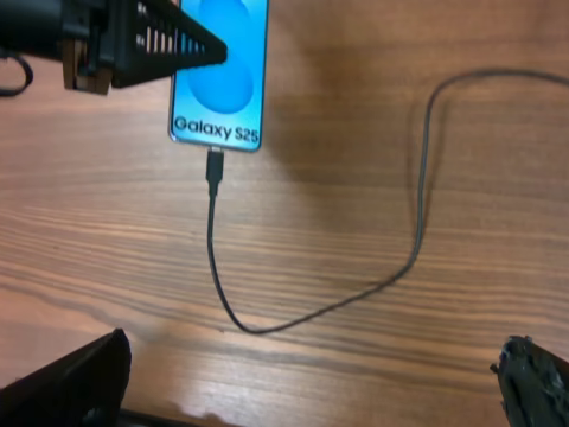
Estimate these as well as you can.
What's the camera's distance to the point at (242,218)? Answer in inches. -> 16.4 in.
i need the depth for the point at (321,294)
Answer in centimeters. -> 38.6 cm.
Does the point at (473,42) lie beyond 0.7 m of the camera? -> No.
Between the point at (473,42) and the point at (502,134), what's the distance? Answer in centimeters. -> 8.9 cm.
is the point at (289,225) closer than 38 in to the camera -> Yes.
